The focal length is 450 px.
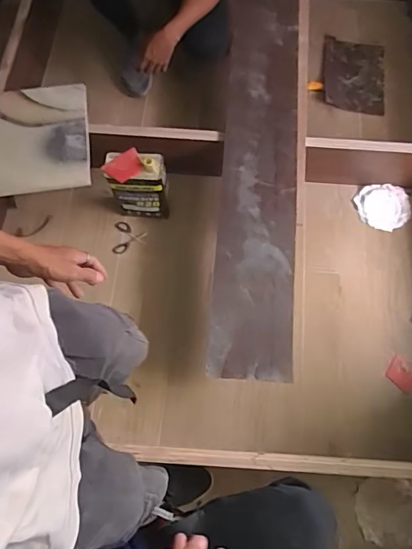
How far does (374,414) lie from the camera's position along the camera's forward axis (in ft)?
4.23

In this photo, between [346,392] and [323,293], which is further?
[323,293]

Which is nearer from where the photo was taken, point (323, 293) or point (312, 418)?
point (312, 418)

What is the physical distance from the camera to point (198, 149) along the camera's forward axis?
4.914ft

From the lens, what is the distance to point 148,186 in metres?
1.39

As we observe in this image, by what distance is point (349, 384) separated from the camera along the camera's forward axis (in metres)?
1.35

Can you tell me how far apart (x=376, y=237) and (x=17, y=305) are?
1294mm

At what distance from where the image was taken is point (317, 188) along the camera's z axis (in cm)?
162.6

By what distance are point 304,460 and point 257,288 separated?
0.46 meters

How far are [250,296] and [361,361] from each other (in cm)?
43.7

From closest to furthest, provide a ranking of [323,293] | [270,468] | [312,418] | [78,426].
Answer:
[78,426], [270,468], [312,418], [323,293]

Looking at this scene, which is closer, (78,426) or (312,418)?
(78,426)

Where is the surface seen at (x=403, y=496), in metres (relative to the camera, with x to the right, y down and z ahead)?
(0.539, 0.604, 1.193)

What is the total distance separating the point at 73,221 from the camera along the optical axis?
1.59m

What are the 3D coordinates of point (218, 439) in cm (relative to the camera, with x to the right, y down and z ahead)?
(3.6, 46.5, 126.6)

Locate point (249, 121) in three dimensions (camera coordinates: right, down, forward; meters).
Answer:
(0.152, -0.532, 1.562)

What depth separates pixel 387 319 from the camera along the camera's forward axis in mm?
1420

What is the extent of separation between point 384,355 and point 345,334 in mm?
134

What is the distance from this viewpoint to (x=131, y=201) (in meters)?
1.49

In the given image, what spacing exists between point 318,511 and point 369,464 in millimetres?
302

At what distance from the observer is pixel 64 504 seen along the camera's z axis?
463 mm

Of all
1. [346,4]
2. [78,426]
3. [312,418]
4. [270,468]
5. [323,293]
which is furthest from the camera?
[346,4]

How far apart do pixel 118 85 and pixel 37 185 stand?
675 millimetres
